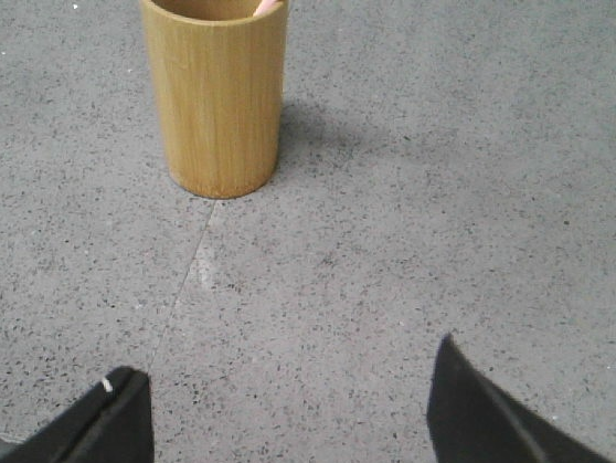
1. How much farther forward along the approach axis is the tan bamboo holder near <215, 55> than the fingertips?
20.3 centimeters
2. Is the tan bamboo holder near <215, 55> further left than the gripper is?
yes
